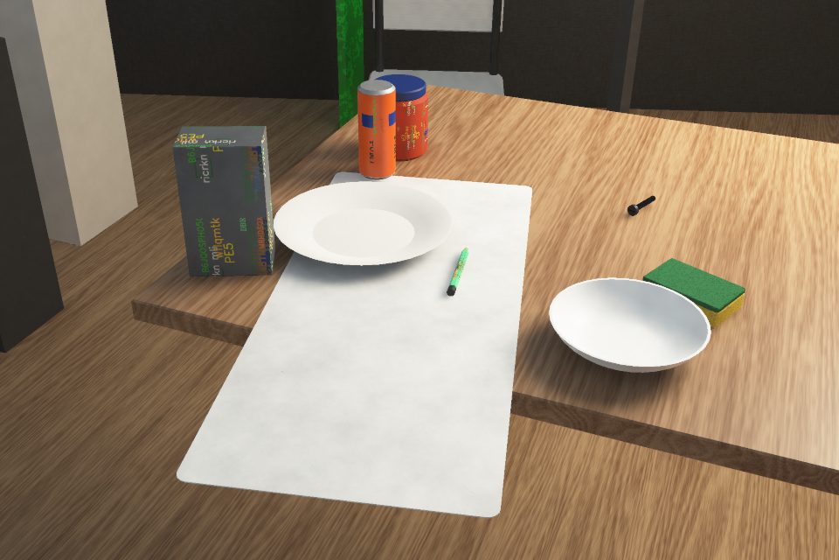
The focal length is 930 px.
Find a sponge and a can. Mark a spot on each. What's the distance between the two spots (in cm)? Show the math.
Sponge: pixel (699, 289), depth ≈ 105.2 cm
Can: pixel (377, 129), depth ≈ 130.2 cm
Offset in the image plane ≈ 43.7 cm
Depth offset = 130.2 - 105.2 = 25.0 cm
Distance = √(offset in the image plane² + depth offset²) = √(43.7² + 25.0²) = 50.3 cm
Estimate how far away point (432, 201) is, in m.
1.25
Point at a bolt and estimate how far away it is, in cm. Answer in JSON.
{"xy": [635, 208], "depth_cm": 125.4}
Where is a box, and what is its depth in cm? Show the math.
Position in the image: (225, 199)
Edge pixels: (218, 126), (229, 275)
Size in pixels = √((229 - 218)² + (275 - 126)²) = 149 px
Physical size ≈ 17.6 cm
Distance from the camera = focal length × physical size / size in pixels = 930 × 17.6 / 149 = 109.9 cm
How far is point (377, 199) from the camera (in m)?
1.27
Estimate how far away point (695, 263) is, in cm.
115.5
